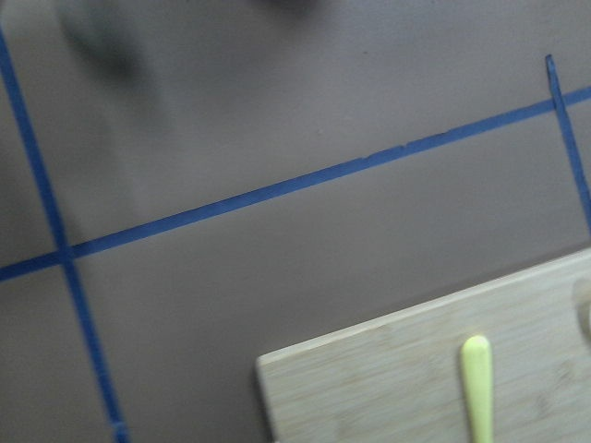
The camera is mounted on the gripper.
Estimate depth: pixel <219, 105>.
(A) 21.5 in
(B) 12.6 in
B
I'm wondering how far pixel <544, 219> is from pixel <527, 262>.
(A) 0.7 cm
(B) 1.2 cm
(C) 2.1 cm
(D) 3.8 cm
D
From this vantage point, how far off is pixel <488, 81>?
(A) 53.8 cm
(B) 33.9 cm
B
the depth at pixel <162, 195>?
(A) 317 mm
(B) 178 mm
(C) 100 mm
A
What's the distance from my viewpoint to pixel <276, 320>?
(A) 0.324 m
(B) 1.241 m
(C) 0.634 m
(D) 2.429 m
A
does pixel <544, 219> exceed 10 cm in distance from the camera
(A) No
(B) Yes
B
